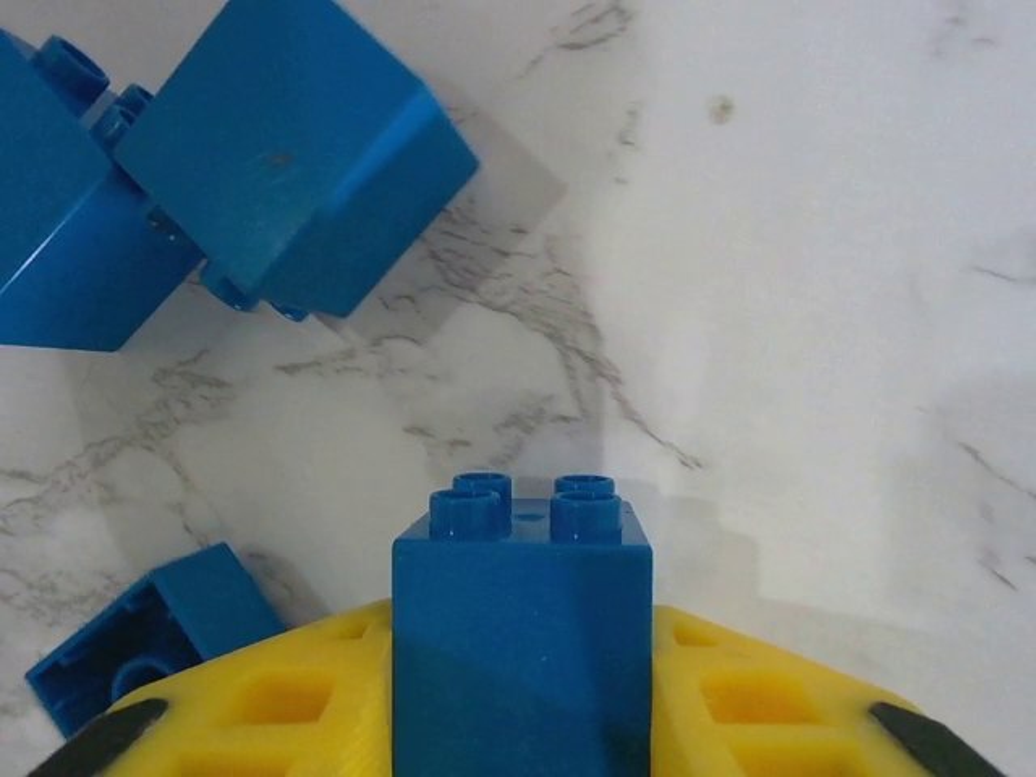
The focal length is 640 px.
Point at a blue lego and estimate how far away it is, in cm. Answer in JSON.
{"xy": [523, 594], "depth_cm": 7.5}
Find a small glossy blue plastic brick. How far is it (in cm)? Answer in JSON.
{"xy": [88, 258], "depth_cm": 10.3}
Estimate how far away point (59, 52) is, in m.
0.098
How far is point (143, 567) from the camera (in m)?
0.128
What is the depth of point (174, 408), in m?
0.126
